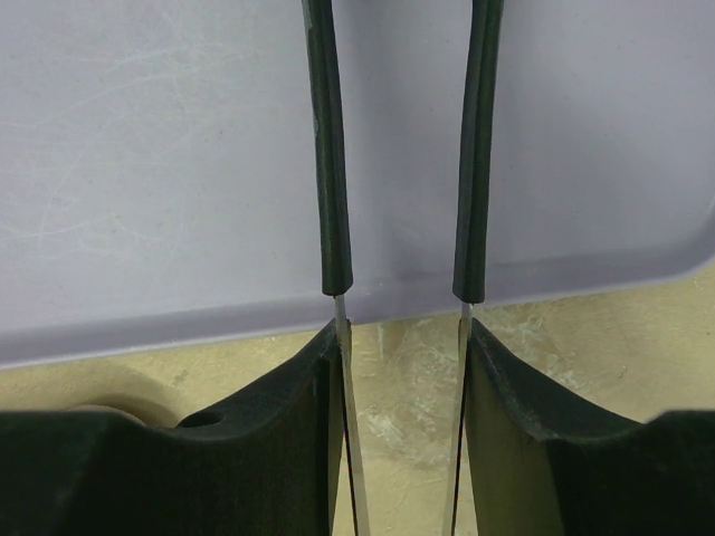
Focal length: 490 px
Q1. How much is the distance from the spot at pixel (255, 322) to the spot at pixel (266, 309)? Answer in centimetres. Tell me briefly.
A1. Straight line: 0.6cm.

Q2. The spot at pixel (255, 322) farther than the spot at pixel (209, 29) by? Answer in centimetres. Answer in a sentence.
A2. I'd say 2.4cm.

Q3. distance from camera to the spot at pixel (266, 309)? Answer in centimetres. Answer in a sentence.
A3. Its depth is about 17.2cm.

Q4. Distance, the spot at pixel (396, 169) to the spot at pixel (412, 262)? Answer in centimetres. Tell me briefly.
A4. Close to 3.3cm.

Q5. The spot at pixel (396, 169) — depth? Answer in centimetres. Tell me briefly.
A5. Around 16.0cm.

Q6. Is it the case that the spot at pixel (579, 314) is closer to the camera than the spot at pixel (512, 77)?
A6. no

